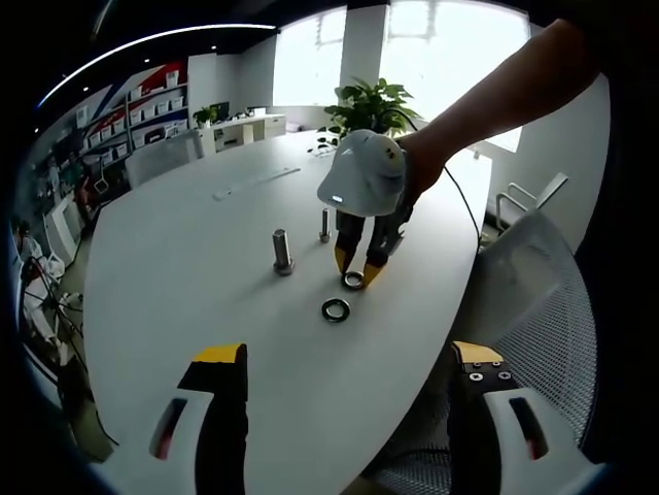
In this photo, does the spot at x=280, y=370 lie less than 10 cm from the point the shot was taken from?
No.
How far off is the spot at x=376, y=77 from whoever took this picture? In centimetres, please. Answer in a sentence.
The estimated depth of the spot at x=376, y=77 from the camera is 245 cm.
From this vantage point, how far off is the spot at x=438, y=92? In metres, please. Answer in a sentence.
The spot at x=438, y=92 sits 2.04 m from the camera.
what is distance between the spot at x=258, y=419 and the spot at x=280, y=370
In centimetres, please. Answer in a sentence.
The segment joining the spot at x=258, y=419 and the spot at x=280, y=370 has a length of 6 cm.
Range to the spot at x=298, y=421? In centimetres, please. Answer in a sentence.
Seen from the camera, the spot at x=298, y=421 lies at a depth of 16 cm.
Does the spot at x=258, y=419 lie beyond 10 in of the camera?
No.
